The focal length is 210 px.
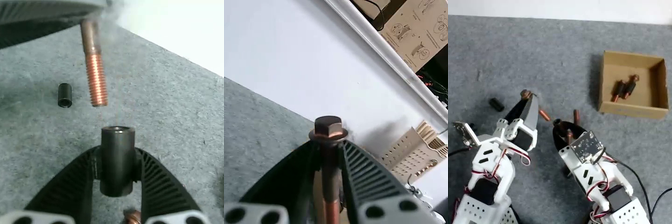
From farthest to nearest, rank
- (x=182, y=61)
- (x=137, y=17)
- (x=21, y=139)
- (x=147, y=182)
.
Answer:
(x=137, y=17) > (x=182, y=61) > (x=21, y=139) > (x=147, y=182)

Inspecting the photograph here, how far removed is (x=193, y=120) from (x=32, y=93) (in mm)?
230

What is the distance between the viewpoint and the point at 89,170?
0.356 ft

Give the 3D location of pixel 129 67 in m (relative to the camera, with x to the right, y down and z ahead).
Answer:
(0.031, -0.082, 0.384)

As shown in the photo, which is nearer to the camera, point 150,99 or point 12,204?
point 12,204

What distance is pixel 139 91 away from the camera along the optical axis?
0.336 meters

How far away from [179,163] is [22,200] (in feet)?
0.541

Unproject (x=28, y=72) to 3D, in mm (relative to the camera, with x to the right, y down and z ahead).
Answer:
(-124, -59, 327)

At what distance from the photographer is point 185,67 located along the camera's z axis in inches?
16.48

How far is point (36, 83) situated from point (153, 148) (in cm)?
18.9

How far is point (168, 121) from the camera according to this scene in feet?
0.959

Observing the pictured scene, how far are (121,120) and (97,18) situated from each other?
0.178 meters

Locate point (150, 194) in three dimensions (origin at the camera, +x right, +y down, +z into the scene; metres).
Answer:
(0.017, 0.036, 0.092)

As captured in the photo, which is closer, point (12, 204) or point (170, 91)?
point (12, 204)

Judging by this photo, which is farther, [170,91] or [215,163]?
[170,91]

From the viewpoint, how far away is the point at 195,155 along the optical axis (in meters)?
0.253

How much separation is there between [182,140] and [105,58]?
8.50 inches

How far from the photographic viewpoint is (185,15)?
413 millimetres

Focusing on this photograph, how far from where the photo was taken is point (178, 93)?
1.137 ft

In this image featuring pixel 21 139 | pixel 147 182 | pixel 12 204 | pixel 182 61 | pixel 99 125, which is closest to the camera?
pixel 147 182

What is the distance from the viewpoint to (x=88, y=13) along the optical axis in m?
0.109

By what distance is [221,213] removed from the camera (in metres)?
0.203

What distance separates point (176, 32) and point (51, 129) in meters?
0.338
